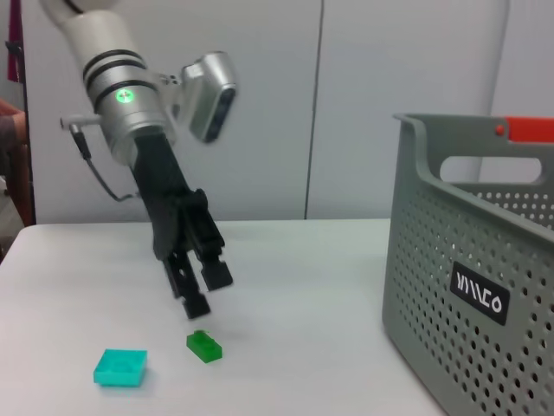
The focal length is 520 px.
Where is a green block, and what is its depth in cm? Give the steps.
Pixel: (204, 344)
Edge pixels: (196, 355), (212, 338)
Apparent span = √((212 - 196)² + (355 - 338)²) = 23 px
Real span ≈ 2.0 cm
Depth = focal length × real span / apparent span = 520 × 2.0 / 23 = 45.2 cm
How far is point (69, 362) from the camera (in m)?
0.411
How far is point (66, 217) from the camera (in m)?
0.746
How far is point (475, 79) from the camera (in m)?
0.818
